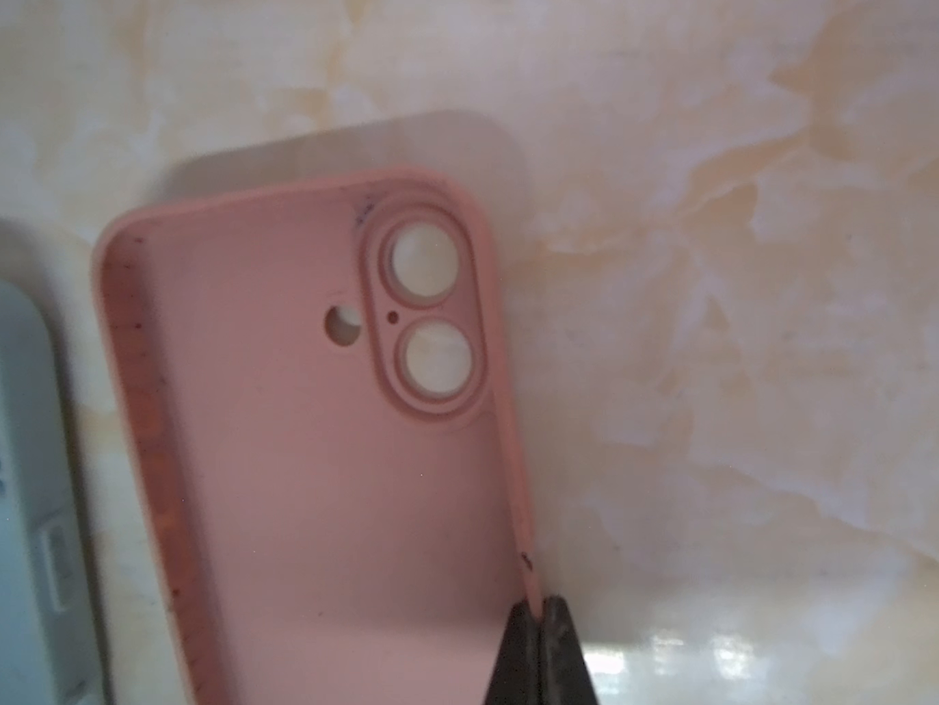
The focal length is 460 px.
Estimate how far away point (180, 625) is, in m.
0.098
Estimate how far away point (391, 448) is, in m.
0.093
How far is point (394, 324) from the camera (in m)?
0.090
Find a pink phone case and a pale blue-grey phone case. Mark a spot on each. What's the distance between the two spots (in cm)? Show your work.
Pink phone case: pixel (336, 494), depth ~ 9.5 cm
Pale blue-grey phone case: pixel (3, 702), depth ~ 10.8 cm
Difference in the image plane ~ 9.7 cm
Depth difference = 10.8 - 9.5 = 1.3 cm
Straight-line distance = sqrt(difference in the image plane**2 + depth difference**2) = sqrt(9.7**2 + 1.3**2) = 9.8 cm
